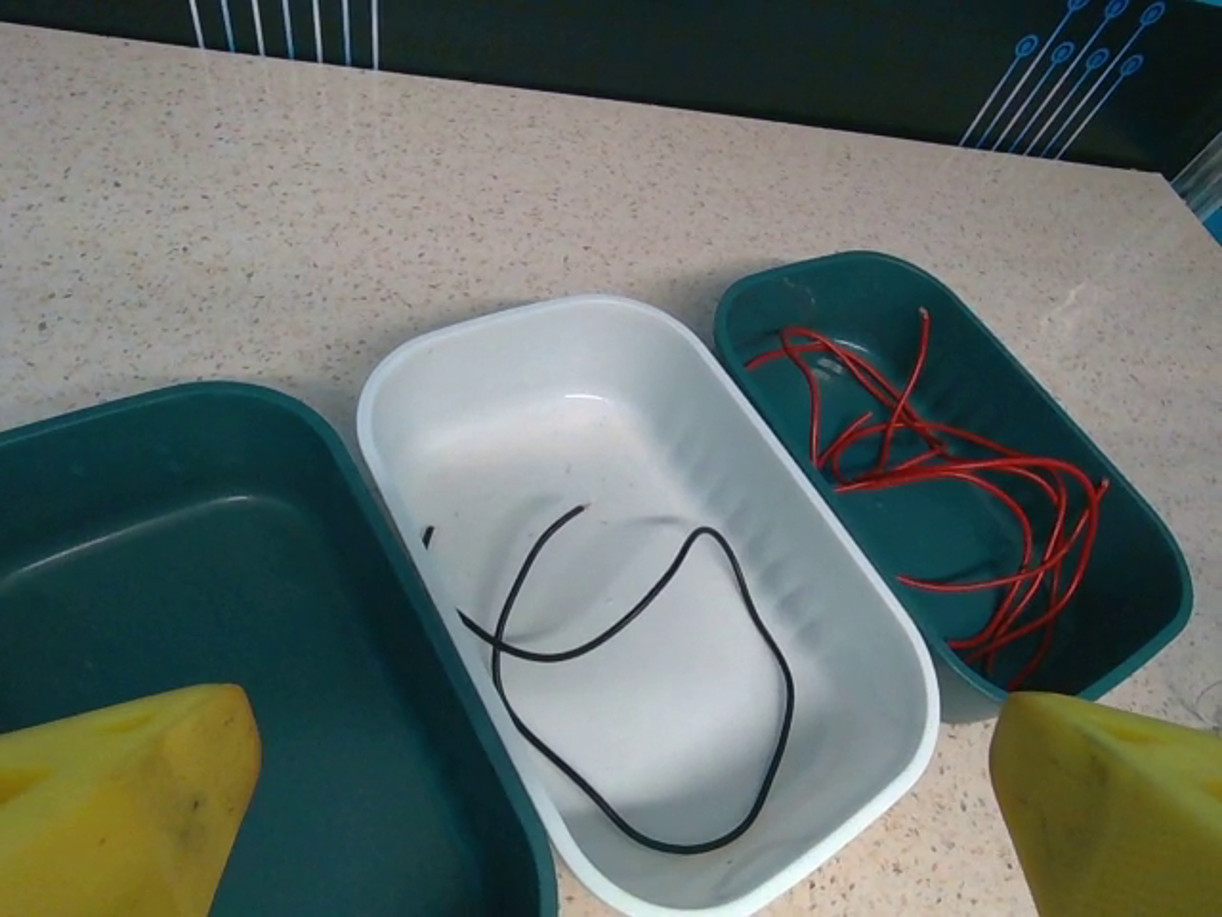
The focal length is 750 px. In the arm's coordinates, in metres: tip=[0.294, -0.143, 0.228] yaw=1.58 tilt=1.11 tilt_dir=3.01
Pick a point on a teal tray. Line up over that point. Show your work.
Teal tray: pixel (197, 535)
Going straight down, the gripper lands at: (465, 887)
Offset right in the image ~ -0.125 m
Offset up in the image ~ 0.122 m
Image right, in the arm's axes = (cos(yaw), sin(yaw)) = (cos(1.58), sin(1.58)) = (-0.009, 1.000)
Image up, in the arm's axes = (-sin(yaw), cos(yaw)) = (-1.000, -0.009)
Move = offset right * image right + offset up * image up = -0.125 * (-0.009, 1.000) + 0.122 * (-1.000, -0.009) = (-0.121, -0.126) m
New position = tip + move = (0.294, -0.143) + (-0.121, -0.126) = (0.173, -0.269) m
Distance to move = sqrt((-0.121)**2 + (-0.126)**2) = 0.175 m
Lined up before moving (within 0.02 m)? 0.175 >= 0.02, so no
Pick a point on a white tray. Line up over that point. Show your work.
White tray: pixel (520, 415)
Going straight down, the gripper lands at: (465, 887)
Offset right in the image ~ 0.002 m
Offset up in the image ~ 0.207 m
Image right, in the arm's axes = (cos(yaw), sin(yaw)) = (cos(1.58), sin(1.58)) = (-0.009, 1.000)
Image up, in the arm's axes = (-sin(yaw), cos(yaw)) = (-1.000, -0.009)
Move = offset right * image right + offset up * image up = 0.002 * (-0.009, 1.000) + 0.207 * (-1.000, -0.009) = (-0.207, 0.000) m
New position = tip + move = (0.294, -0.143) + (-0.207, 0.000) = (0.087, -0.143) m
Distance to move = sqrt((-0.207)**2 + 0.000**2) = 0.207 m
Lined up before moving (within 0.02 m)? 0.207 >= 0.02, so no
